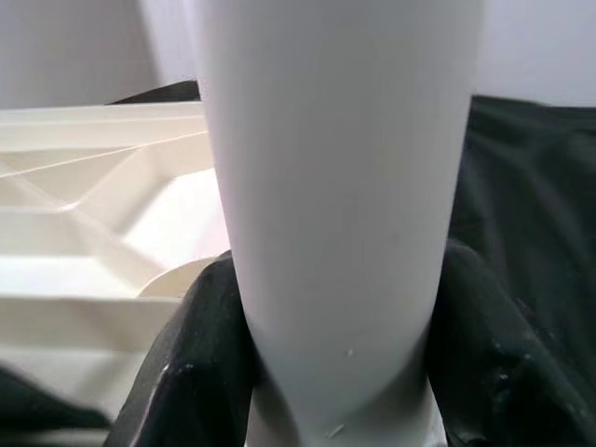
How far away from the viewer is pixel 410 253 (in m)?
0.054

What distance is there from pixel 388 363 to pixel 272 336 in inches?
0.76

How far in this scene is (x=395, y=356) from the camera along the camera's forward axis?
0.060 m

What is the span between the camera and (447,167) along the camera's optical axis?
53 millimetres

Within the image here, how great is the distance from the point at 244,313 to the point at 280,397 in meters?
0.016

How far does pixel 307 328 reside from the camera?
0.057 metres

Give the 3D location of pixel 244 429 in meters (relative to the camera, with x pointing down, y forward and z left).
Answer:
(0.037, 0.065, 0.009)

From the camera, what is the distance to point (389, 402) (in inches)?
2.55

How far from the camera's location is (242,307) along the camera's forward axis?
6.5cm

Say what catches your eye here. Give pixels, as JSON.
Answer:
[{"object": "leg", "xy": [335, 205]}]

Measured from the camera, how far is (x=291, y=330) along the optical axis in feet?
0.192

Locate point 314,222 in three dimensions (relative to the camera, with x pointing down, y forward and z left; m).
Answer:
(0.000, 0.052, -0.002)

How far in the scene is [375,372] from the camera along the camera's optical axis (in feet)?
0.198

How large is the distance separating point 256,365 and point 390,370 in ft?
0.076
